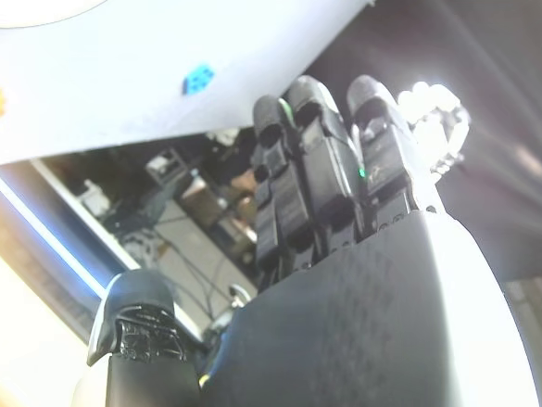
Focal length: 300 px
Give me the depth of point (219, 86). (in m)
~0.523 meters
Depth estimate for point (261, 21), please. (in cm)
~45.9 centimeters
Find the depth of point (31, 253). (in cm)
~50.1 centimeters
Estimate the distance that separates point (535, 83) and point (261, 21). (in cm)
~63.8 centimeters
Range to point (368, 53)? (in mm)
~768 millimeters
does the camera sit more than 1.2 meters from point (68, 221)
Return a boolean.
False
